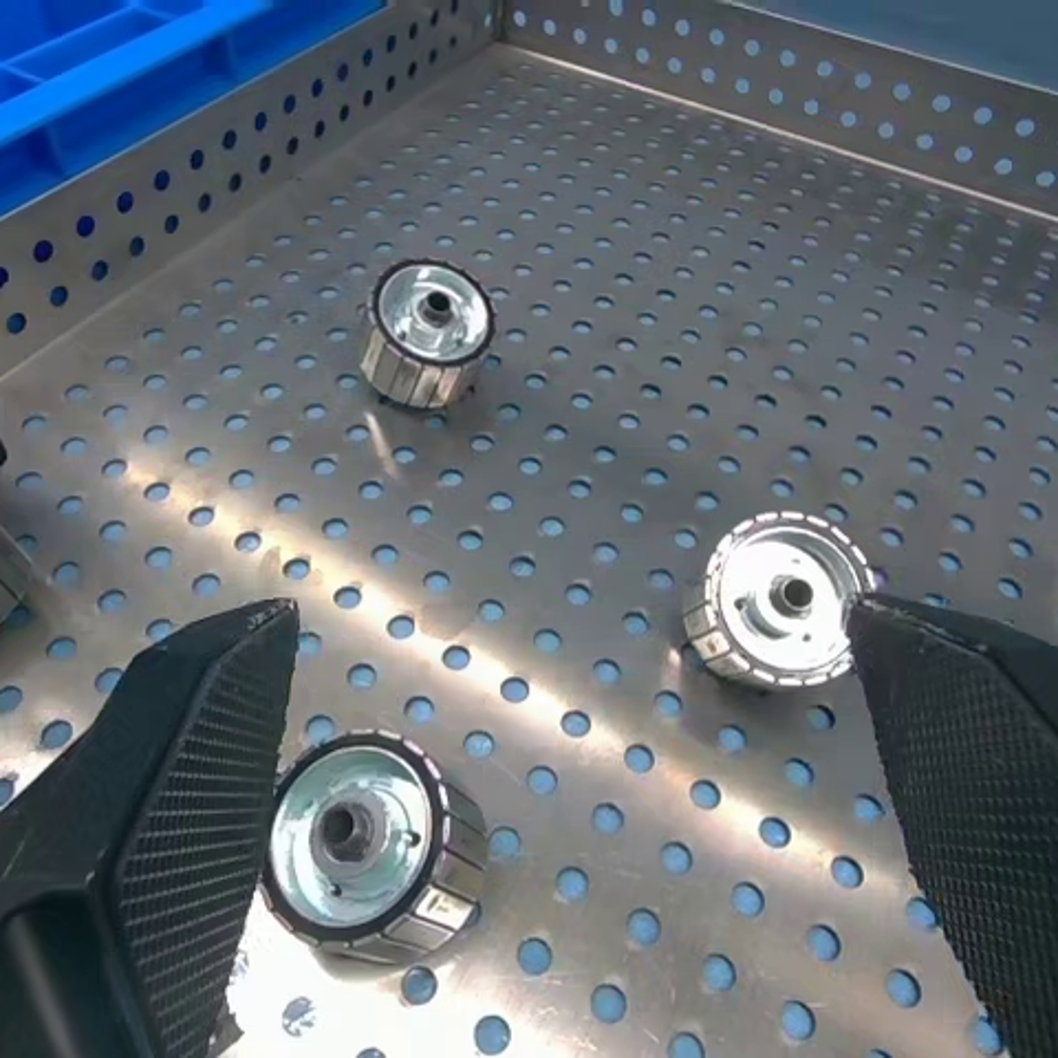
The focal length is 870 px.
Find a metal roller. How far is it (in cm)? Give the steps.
Location: (375, 876)
Endpoints: (359, 956), (398, 737)
Apparent size = sqrt((398 - 359)**2 + (956 - 737)**2) = 222 px
Real size ~ 4.0 cm
Depth = focal length * real size / apparent size = 870 * 4.0 / 222 = 15.7 cm
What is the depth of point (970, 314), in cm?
32.6
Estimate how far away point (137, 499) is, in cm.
23.8
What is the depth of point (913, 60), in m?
0.360
